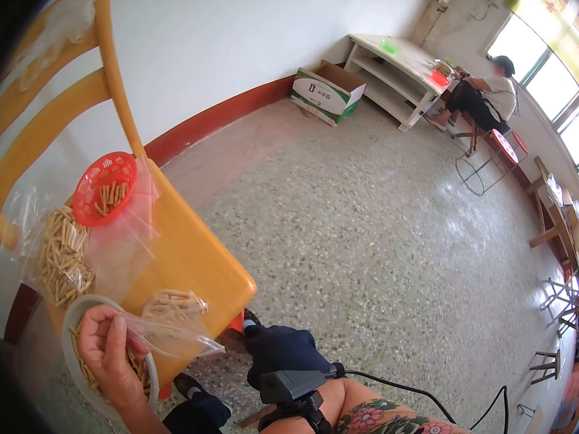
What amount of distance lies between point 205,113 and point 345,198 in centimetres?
73.4

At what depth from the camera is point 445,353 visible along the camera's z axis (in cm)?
68.9

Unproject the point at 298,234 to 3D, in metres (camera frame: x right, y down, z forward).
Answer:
(0.033, 0.064, 0.834)

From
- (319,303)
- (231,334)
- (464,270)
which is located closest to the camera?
(231,334)

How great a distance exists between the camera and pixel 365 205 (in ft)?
3.093

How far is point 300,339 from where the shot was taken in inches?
13.07

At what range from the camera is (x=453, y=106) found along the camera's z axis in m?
1.320

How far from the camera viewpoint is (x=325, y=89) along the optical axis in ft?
3.312

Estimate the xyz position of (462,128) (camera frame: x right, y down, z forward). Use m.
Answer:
(1.661, -0.881, 1.561)

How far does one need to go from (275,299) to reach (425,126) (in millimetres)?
1604

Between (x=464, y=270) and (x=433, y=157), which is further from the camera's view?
(x=433, y=157)

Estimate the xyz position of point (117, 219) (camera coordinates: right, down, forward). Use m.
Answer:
(-0.321, 0.005, 0.322)

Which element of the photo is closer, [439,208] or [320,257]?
[320,257]

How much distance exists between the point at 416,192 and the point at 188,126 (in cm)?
117.3

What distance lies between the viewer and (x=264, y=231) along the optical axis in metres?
0.812

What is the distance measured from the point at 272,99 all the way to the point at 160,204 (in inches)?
39.09

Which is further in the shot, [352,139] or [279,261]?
[352,139]

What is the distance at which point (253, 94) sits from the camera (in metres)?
0.980

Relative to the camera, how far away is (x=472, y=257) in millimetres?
950

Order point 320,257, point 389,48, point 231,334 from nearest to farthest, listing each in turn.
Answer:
1. point 231,334
2. point 320,257
3. point 389,48

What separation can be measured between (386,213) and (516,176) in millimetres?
2548

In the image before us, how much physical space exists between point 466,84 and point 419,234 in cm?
144.8

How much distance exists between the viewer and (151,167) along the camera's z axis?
377 millimetres
